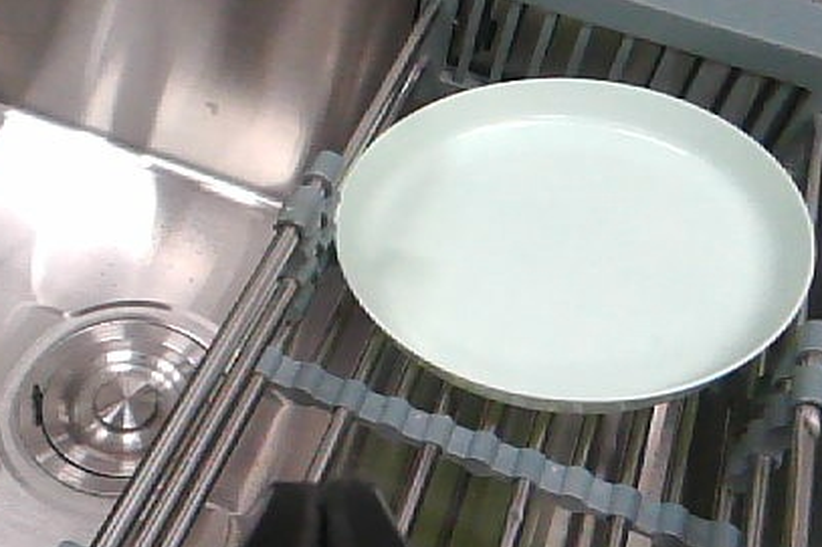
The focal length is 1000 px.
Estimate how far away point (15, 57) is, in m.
0.610
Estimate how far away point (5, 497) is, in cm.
48.6
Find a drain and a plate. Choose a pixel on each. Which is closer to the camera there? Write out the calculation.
Drain: at (108, 404), depth ≈ 52.3 cm
Plate: at (574, 239), depth ≈ 41.1 cm
Depths: 41.1 < 52.3
Answer: plate
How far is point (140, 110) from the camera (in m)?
0.604
